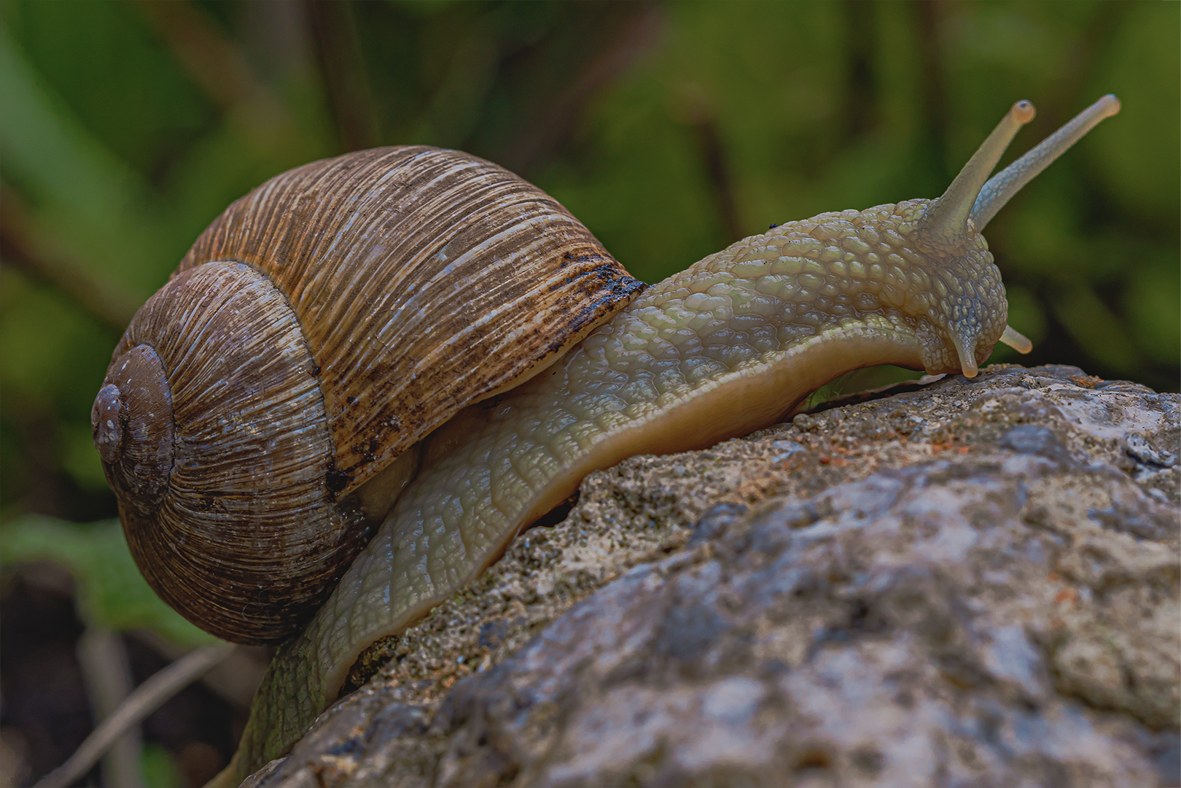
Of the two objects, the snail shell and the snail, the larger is the snail.
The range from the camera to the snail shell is 83 millimeters.
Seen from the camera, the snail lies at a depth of 83 millimeters.
